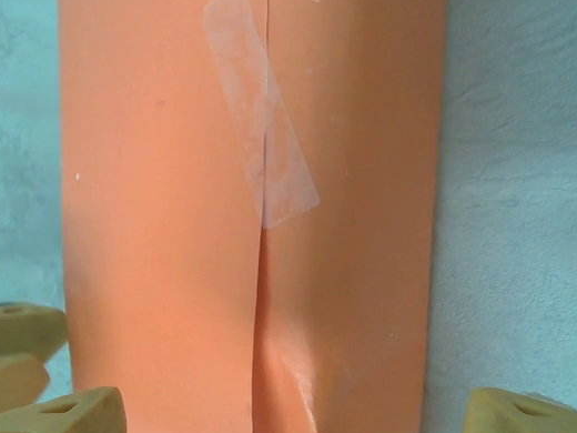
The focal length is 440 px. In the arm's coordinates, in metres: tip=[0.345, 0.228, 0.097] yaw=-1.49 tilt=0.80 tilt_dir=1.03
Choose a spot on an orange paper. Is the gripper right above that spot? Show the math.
Orange paper: at (221, 117)
Where the gripper would land: (382, 367)
Gap right in the image ≈ -0.033 m
Gap up in the image ≈ 0.070 m
Image right, in the arm's axes = (cos(yaw), sin(yaw)) = (cos(-1.49), sin(-1.49)) = (0.081, -0.997)
Image up, in the arm's axes = (-sin(yaw), cos(yaw)) = (0.997, 0.081)
Move = gap right × image right + gap up × image up = -0.033 × (0.081, -0.997) + 0.070 × (0.997, 0.081) = (0.067, 0.039) m
Goal = tip + move = (0.345, 0.228) + (0.067, 0.039) = (0.412, 0.267) m
Length of the move = √(0.067² + 0.039²) = 0.078 m
Lined up (within 0.02 m)? 0.078 ≥ 0.02, so no
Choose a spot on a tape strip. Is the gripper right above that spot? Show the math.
Tape strip: at (285, 192)
Where the gripper would land: (382, 367)
Gap right in the image ≈ -0.013 m
Gap up in the image ≈ 0.048 m
Image right, in the arm's axes = (cos(yaw), sin(yaw)) = (cos(-1.49), sin(-1.49)) = (0.081, -0.997)
Image up, in the arm's axes = (-sin(yaw), cos(yaw)) = (0.997, 0.081)
Move = gap right × image right + gap up × image up = -0.013 × (0.081, -0.997) + 0.048 × (0.997, 0.081) = (0.047, 0.017) m
Goal = tip + move = (0.345, 0.228) + (0.047, 0.017) = (0.392, 0.245) m
Length of the move = √(0.047² + 0.017²) = 0.050 m
Lined up (within 0.02 m)? 0.050 ≥ 0.02, so no
